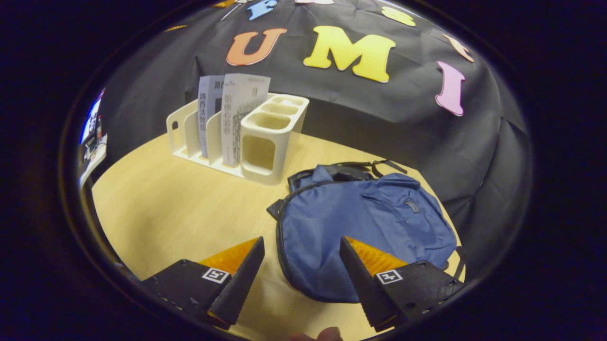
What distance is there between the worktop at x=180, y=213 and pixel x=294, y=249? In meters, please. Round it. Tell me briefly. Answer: About 0.26 m apart.
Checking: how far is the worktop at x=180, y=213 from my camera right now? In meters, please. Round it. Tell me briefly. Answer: Roughly 0.26 m from the viewpoint.
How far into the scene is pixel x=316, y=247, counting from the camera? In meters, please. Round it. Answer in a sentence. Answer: It's roughly 0.22 m from the lens.
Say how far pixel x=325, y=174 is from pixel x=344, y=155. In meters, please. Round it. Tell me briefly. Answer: Around 0.30 m, point to point.
